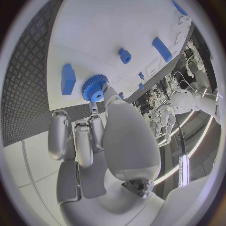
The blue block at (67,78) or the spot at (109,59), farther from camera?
spot at (109,59)
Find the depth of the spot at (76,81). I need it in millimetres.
91
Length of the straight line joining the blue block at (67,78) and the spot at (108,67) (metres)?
0.074
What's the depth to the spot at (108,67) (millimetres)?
104
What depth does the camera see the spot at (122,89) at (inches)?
9.1
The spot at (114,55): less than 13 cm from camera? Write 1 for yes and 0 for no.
1
